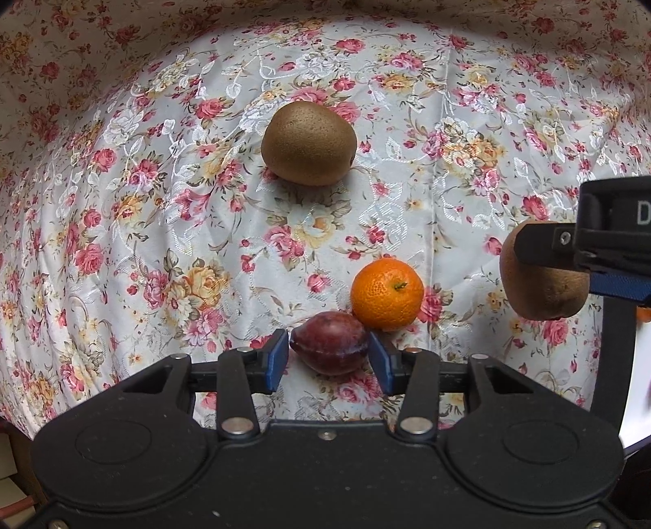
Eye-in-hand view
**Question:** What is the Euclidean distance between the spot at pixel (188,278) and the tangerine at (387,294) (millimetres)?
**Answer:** 125

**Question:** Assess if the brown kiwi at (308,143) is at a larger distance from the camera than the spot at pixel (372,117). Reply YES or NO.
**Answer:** NO

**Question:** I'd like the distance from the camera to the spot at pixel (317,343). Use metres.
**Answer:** 0.146

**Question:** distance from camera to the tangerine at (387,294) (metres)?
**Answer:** 0.156

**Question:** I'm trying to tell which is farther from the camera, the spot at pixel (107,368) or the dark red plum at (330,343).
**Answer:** spot at pixel (107,368)

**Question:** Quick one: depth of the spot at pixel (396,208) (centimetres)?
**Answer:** 19.4

